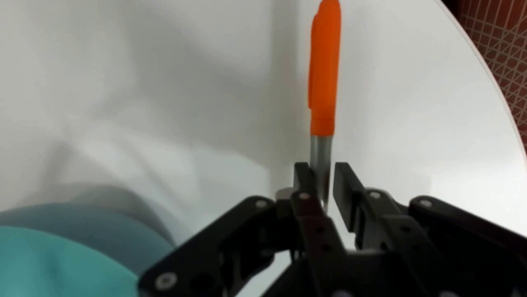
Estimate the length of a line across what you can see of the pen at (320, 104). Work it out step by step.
Actual span: about 1.4 cm
Edge pixels: (308, 104), (335, 106)
Span in the image = sqrt((335 - 308)^2 + (106 - 104)^2) = 27 px
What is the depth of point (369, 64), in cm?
17.3
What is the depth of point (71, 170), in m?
0.197
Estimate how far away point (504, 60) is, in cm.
47.4
